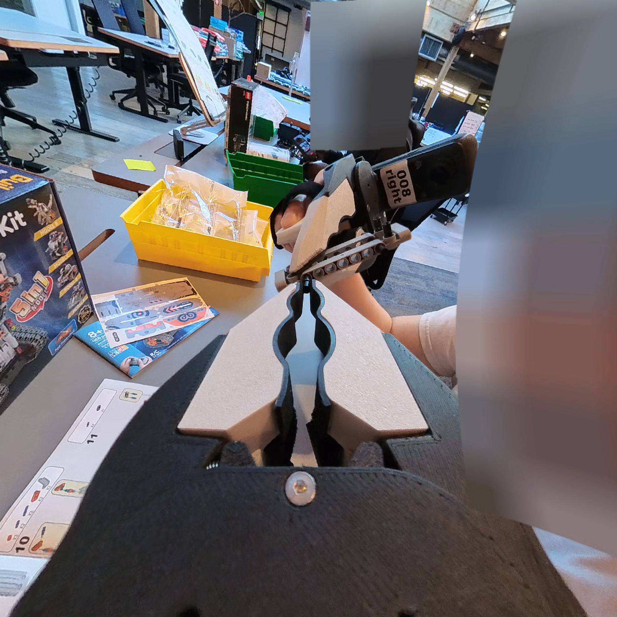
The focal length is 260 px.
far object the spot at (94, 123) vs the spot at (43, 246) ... spot at (94, 123)
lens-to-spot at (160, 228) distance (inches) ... 19.9
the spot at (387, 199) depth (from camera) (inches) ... 10.3
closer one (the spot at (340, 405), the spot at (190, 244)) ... spot at (340, 405)
